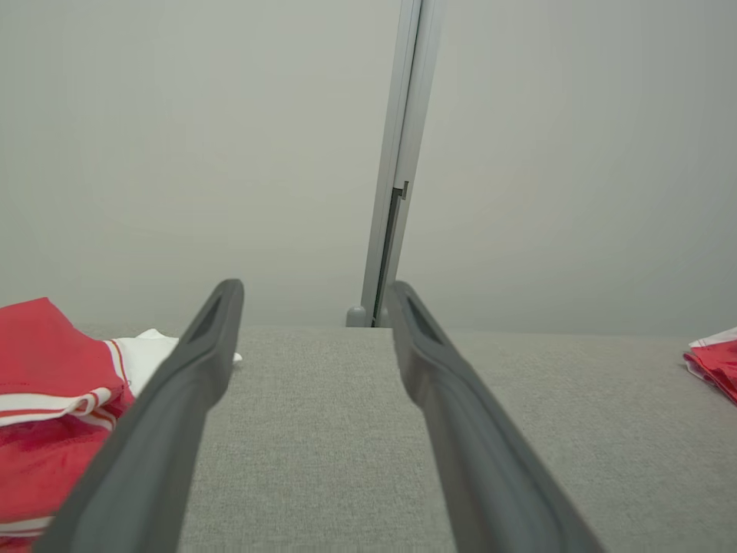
In three-dimensional space, how far apart are pixel x=388, y=66 and pixel x=9, y=371? I need it in centimetres. Just the number.
63.1

When you look at this picture and think about how far things are from the camera, which would you say is nearer, pixel x=9, y=371 or pixel x=388, y=66?
pixel x=9, y=371

How much farther from the viewer is pixel x=72, y=67 than pixel x=312, y=377? I need it in centimetres. Just the number.
16.4

How much farther than pixel x=239, y=457 is pixel x=10, y=108 from the camera? I need it in centimetres. Just the number.
26.2

Depth to pixel x=201, y=251, please. I need it in centimetres. Just the number.
67.6

Checking: how far is pixel x=10, y=108 from pixel x=312, y=377? I need it in centimetres. Just the number.
66.7

